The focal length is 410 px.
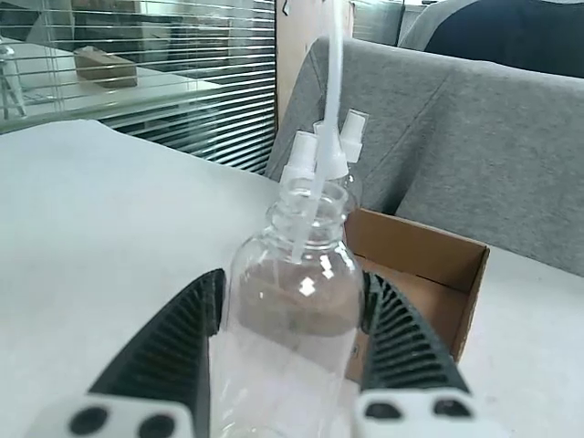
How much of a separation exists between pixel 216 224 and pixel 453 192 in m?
0.259

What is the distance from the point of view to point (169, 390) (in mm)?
80

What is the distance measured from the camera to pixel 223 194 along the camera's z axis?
1.590 ft

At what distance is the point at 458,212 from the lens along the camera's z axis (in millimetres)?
460

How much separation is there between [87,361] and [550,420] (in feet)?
0.981

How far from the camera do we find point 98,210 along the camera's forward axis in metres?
0.431

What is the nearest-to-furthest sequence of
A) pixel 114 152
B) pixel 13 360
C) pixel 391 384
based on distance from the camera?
pixel 391 384, pixel 13 360, pixel 114 152

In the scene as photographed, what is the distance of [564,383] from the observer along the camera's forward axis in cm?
28.7

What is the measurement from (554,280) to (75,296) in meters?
0.423

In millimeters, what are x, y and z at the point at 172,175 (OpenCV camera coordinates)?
(-159, -55, 518)

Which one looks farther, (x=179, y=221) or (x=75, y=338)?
(x=179, y=221)

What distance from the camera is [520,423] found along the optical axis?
257 mm

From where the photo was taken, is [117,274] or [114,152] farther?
[114,152]

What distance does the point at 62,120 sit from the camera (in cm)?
72.1

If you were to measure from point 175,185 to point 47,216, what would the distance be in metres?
0.137

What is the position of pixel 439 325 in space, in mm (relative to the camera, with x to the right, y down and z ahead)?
(110, 83, 324)

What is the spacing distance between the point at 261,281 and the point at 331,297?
0.021 metres

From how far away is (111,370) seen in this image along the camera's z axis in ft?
0.262

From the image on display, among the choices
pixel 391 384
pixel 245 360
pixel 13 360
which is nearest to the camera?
pixel 391 384

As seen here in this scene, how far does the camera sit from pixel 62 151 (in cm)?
55.4

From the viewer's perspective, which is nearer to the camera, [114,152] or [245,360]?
[245,360]

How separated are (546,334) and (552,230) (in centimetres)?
13.1

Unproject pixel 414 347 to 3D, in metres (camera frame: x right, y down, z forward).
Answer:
(0.026, 0.028, 0.091)
